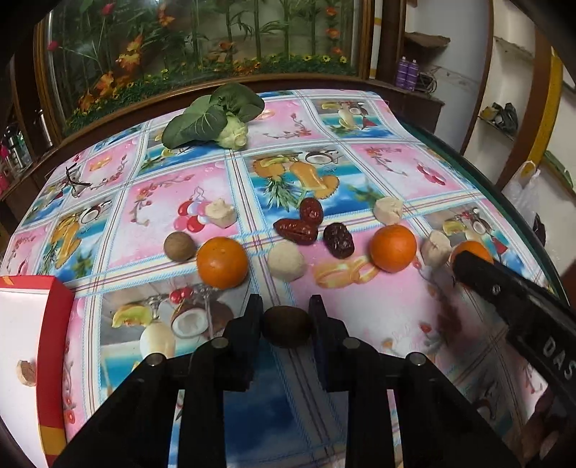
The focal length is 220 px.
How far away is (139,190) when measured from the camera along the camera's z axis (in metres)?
0.205

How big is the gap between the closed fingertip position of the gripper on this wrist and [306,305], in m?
0.013

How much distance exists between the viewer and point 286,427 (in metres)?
0.081

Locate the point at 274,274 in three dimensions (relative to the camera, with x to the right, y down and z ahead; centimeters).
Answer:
(-0.7, 1.9, 13.5)

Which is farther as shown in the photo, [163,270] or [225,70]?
[225,70]

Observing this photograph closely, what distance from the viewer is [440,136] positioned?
1.087 m

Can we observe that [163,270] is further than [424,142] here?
No

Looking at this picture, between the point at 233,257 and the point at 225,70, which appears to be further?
the point at 225,70

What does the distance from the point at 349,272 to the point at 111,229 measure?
0.215 m

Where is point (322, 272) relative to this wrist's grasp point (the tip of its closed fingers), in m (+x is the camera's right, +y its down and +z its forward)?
(0.024, -0.016, 0.010)

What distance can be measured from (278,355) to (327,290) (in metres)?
0.049

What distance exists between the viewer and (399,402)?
0.191 feet

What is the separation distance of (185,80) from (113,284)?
1.075 metres

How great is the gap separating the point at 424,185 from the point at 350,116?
0.195 m

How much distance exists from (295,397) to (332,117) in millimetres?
373

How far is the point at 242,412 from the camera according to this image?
0.086m

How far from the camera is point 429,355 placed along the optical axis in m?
0.101

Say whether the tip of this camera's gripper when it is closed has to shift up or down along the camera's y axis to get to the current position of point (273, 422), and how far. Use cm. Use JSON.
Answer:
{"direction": "down", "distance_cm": 5.3}

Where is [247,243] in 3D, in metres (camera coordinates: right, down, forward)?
(-0.027, 0.000, 0.156)

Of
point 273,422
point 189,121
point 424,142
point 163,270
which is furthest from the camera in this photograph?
point 424,142

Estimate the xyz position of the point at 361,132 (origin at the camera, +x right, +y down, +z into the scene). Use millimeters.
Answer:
(119, -174, 302)

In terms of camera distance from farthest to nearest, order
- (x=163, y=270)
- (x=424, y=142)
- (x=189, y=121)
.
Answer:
(x=424, y=142), (x=189, y=121), (x=163, y=270)

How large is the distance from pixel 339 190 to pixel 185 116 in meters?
0.221

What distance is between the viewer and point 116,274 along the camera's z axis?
136 mm

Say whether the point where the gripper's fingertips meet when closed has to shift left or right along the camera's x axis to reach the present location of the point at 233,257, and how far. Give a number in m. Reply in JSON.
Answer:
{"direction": "left", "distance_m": 0.028}

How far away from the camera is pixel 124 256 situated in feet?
0.482

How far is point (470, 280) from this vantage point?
87 mm
